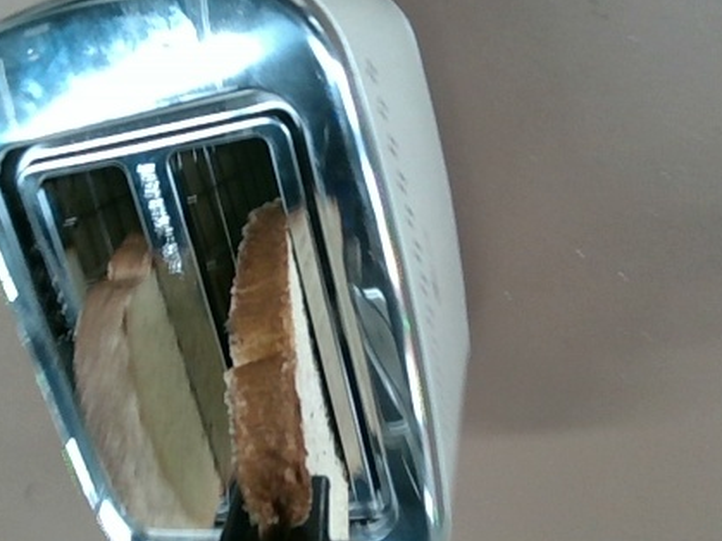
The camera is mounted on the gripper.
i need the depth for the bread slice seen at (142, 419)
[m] ~0.208 m
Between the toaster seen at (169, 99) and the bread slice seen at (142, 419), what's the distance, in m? ~0.100 m
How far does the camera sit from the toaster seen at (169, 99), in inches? ~8.1 in
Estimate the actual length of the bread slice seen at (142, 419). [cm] ~8.7 cm
